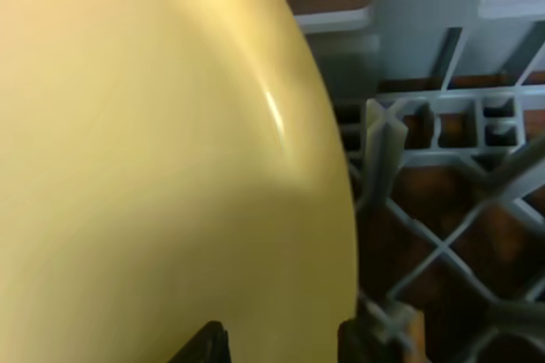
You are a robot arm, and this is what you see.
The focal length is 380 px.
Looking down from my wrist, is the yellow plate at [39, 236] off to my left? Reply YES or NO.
YES
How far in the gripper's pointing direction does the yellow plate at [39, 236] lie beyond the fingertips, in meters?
0.042
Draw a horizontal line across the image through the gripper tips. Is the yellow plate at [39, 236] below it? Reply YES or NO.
NO
